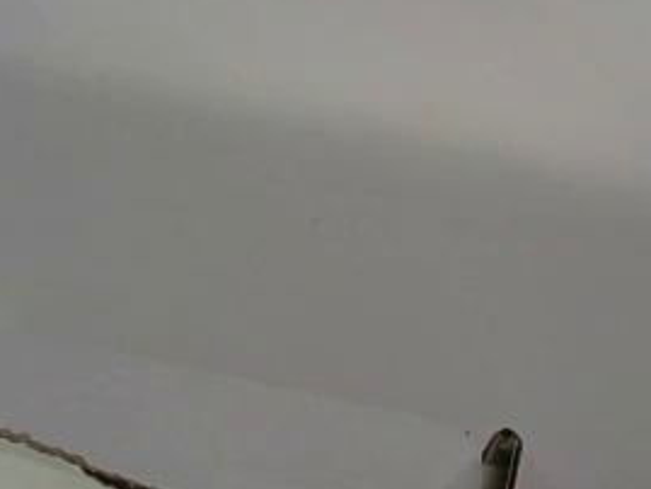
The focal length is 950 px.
measured distance the surface at (x=620, y=226) to the surface at (x=492, y=85) ... 50 millimeters.
camera range to the surface at (x=410, y=344) ... 222 millimeters.
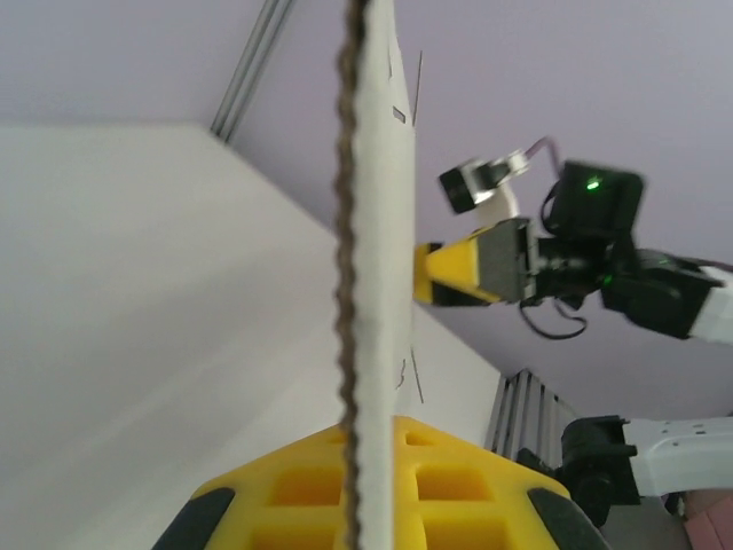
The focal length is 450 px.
measured distance the surface at (x=638, y=500) to the surface at (x=44, y=529) ... 507 millimeters.
camera range to the surface at (x=603, y=99) ... 672 millimeters.
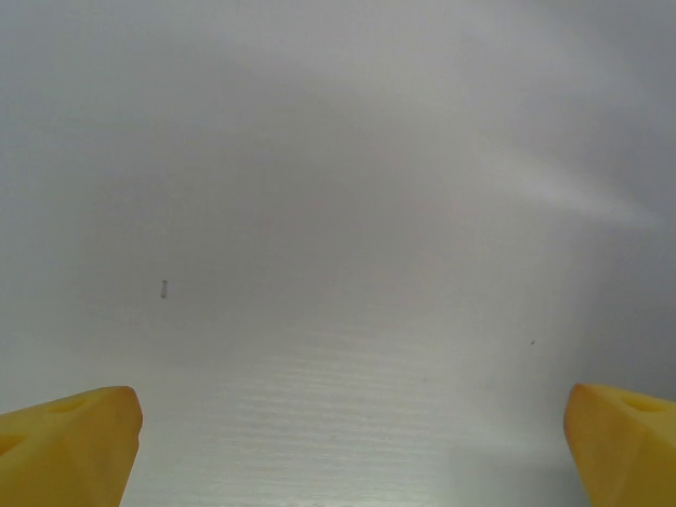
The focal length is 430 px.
measured distance the surface at (x=115, y=142) to the surface at (x=124, y=32) ... 38 millimeters.
camera range to the surface at (x=122, y=227) ... 134 millimeters.
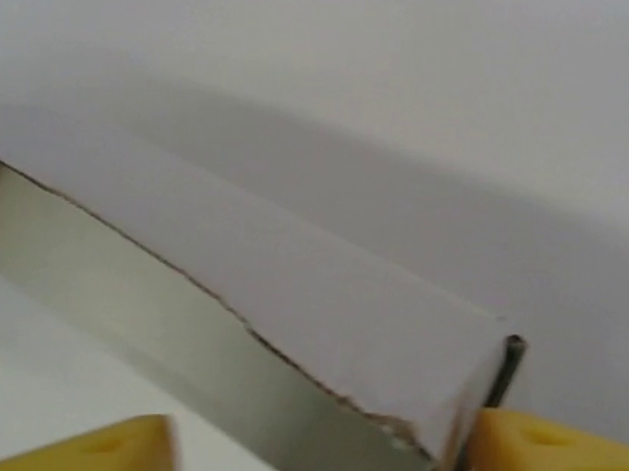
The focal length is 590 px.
measured distance the surface at (x=170, y=405) to the surface at (x=568, y=86) ... 200 millimeters.
camera range to the surface at (x=545, y=14) ... 244 millimeters.
